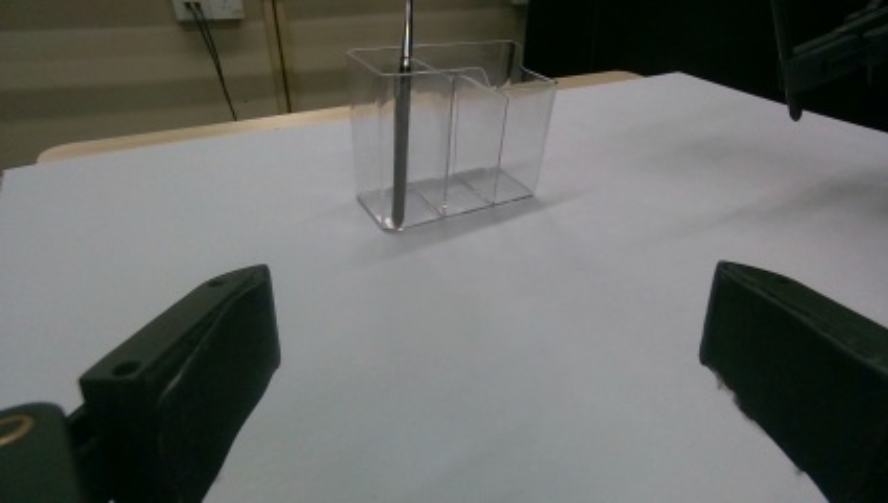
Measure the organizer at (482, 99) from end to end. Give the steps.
Real span ≈ 13.2 cm
Edge pixels: (352, 141), (546, 128)
Apparent span = sqrt((546 - 352)^2 + (141 - 128)^2) = 194 px
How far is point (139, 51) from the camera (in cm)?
118.6
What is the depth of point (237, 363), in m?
0.074
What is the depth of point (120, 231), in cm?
28.3
